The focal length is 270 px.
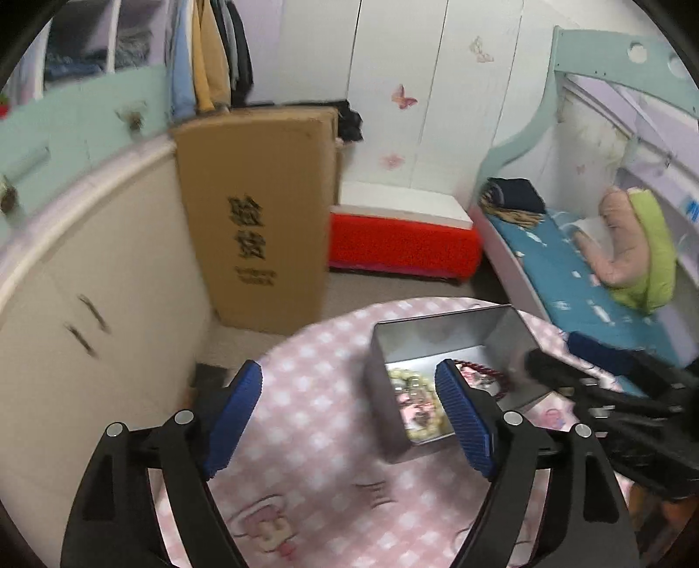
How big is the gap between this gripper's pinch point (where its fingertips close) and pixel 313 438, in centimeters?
10.8

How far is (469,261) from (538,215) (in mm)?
494

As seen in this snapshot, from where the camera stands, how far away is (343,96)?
1060mm

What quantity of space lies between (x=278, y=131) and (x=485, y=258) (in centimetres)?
138.8

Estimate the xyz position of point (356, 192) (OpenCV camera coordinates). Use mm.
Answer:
(27, -496, 1273)

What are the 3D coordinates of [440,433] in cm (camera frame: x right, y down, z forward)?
(7.5, 11.9, 19.8)

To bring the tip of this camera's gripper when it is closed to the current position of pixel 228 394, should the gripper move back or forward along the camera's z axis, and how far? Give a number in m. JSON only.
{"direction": "back", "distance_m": 0.049}

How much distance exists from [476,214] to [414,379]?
1381 mm

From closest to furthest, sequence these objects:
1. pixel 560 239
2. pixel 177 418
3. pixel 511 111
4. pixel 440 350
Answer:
pixel 177 418, pixel 440 350, pixel 511 111, pixel 560 239

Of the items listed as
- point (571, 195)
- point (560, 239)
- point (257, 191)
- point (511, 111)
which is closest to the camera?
point (257, 191)

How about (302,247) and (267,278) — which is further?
(267,278)

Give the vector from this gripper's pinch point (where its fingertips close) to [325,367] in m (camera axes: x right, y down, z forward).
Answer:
(-0.024, 0.034, 0.113)

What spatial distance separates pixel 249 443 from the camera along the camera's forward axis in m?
0.183

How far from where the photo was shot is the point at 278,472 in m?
0.169

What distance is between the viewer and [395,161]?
1.302 meters

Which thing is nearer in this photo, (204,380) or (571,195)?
(204,380)

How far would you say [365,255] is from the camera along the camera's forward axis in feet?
4.219

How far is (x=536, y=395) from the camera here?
18.8 centimetres

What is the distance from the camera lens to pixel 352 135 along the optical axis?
103.9cm

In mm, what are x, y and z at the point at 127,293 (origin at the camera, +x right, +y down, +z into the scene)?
(-564, 1, 509)

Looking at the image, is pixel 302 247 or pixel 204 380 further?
pixel 204 380

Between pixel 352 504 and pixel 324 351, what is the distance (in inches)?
5.68

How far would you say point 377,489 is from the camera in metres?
0.166

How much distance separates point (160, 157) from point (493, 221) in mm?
1402

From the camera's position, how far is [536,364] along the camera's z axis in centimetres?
12.8

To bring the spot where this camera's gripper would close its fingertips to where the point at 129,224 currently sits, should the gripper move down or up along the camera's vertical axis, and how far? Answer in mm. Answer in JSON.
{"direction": "up", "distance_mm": 204}

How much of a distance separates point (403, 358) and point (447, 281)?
1.311 meters
